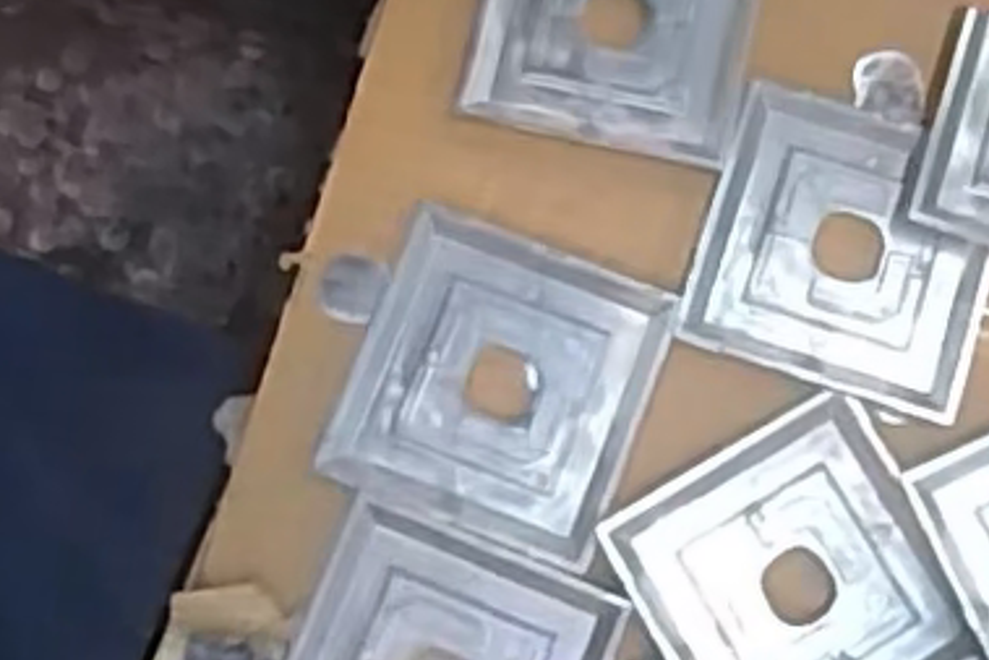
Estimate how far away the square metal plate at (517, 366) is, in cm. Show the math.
Endpoints: (540, 243), (436, 521)
Actual size: about 9.4 cm
Size in the image = sqrt((540 - 436)^2 + (521 - 243)^2) = 297 px
Focal length: about 1460 px
Distance from the camera = focal length * actual size / size in the image = 1460 * 9.4 / 297 = 46.2 cm
